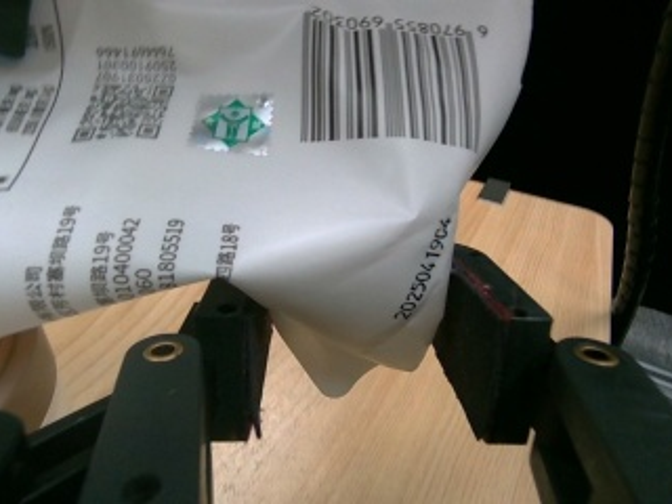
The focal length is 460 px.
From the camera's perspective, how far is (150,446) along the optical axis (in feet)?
0.177

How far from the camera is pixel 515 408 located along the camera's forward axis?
0.259 feet

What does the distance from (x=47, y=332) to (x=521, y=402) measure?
306mm

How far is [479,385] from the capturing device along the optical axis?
8.2 centimetres

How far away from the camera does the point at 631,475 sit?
5.4 centimetres

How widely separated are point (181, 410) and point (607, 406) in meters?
0.059

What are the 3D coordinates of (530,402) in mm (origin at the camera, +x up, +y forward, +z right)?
(-25, 79, 33)

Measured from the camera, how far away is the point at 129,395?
2.41 inches

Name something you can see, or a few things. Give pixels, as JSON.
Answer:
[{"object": "bag", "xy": [177, 135]}]

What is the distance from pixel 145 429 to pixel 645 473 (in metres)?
0.060

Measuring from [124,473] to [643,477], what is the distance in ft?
0.194

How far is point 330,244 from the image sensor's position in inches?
3.04

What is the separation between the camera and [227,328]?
7.5 cm

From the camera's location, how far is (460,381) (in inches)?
3.48

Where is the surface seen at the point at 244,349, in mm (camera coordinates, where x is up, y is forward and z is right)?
(-17, 76, -16)
